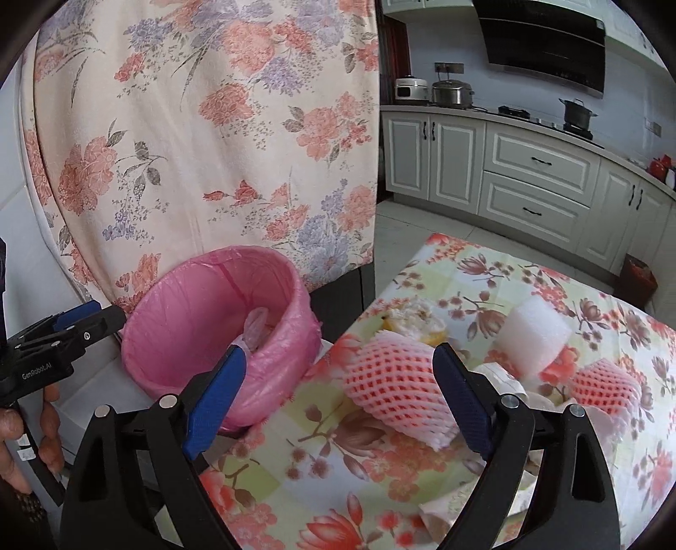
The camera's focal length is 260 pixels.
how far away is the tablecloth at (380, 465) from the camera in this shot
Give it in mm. 186 mm.
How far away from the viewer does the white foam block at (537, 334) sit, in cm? 19.7 cm.
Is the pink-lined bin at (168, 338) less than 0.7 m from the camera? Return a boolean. True
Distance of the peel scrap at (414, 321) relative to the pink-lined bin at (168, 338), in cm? 34.2 cm.
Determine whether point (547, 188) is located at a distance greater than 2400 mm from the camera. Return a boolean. False
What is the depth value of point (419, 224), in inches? 67.5 in.
